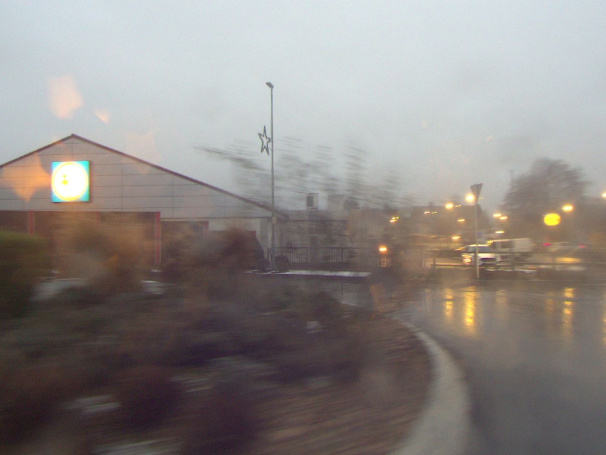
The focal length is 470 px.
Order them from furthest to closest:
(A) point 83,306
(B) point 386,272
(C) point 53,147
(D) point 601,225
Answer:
(D) point 601,225 → (C) point 53,147 → (A) point 83,306 → (B) point 386,272

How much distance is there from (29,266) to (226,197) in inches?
924

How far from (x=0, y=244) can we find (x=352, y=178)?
12.5 ft

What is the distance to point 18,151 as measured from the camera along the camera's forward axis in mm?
29786

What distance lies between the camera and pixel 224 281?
23.3ft

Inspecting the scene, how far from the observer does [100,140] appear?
29.3 meters

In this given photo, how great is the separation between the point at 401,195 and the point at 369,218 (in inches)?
18.2

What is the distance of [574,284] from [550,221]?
57.5 metres

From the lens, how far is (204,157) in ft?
16.8

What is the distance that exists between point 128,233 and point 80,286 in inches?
39.4

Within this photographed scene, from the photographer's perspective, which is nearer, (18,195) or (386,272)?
(386,272)

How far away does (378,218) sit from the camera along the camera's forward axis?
495cm

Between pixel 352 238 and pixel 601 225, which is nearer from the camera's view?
pixel 352 238

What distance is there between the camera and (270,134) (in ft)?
72.3

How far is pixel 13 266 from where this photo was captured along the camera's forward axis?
5.16 m

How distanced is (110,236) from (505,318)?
22.4 feet

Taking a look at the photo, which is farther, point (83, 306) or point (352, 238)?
point (83, 306)

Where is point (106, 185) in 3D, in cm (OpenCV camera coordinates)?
(-1219, -250, 2931)

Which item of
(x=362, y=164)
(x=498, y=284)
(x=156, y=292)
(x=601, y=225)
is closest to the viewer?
(x=362, y=164)

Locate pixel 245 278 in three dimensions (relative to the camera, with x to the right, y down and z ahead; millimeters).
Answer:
(-889, 759, 7287)

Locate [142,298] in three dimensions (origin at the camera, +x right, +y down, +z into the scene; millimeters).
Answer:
(-1985, 847, 5839)

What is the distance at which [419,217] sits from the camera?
4.21 m

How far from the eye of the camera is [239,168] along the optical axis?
4493 millimetres
